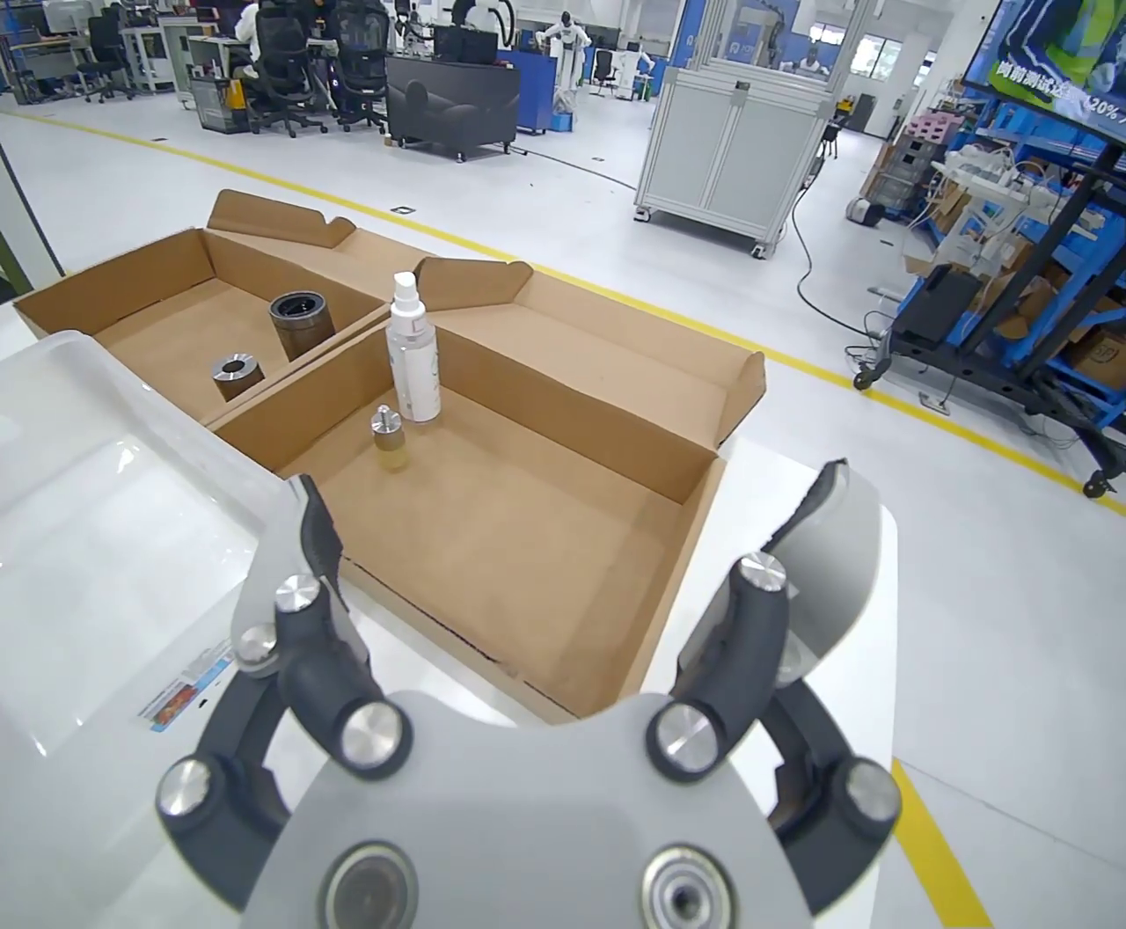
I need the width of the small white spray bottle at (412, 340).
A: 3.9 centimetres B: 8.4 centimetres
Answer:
A: 3.9 centimetres
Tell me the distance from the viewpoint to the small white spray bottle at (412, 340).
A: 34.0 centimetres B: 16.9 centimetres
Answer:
A: 34.0 centimetres
